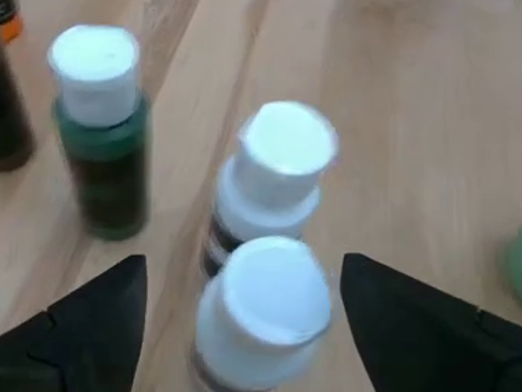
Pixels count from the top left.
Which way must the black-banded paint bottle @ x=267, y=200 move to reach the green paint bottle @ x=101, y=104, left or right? left
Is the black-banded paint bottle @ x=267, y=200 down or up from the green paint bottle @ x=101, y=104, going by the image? down
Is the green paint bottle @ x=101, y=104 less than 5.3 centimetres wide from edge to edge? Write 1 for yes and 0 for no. 1
